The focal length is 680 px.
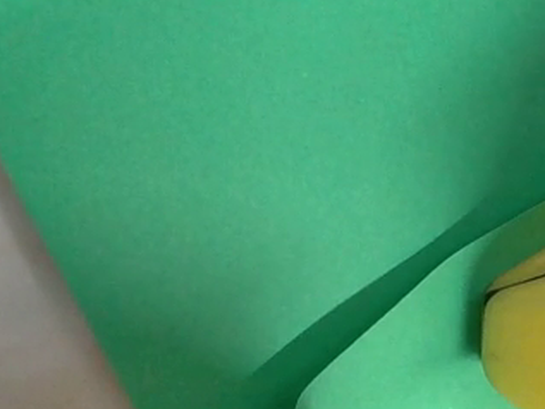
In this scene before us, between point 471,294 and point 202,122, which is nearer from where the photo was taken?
point 202,122

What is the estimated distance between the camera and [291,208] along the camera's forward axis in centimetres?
9.2

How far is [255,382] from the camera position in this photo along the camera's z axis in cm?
9.2

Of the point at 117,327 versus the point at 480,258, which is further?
the point at 480,258

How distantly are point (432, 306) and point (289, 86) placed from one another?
4.1 cm

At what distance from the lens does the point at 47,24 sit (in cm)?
7.6

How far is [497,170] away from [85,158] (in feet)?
0.215

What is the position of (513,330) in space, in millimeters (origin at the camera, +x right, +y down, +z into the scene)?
(36, 19, 100)

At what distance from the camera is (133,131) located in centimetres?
8.1

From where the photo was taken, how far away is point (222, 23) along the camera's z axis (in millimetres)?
85

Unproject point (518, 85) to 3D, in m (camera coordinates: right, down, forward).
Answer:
(0.040, -0.019, 0.110)

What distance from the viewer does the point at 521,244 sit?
11.1 centimetres

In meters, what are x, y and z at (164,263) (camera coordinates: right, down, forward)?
(-0.013, 0.007, 0.084)

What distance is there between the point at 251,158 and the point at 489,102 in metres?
0.043

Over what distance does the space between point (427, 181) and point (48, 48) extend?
57mm

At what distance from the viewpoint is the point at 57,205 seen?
0.078m

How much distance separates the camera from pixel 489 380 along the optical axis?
110 mm

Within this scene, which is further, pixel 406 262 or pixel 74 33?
pixel 406 262

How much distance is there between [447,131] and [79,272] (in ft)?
0.191

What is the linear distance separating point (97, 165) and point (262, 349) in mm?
33

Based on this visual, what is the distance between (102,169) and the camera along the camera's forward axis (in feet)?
0.262
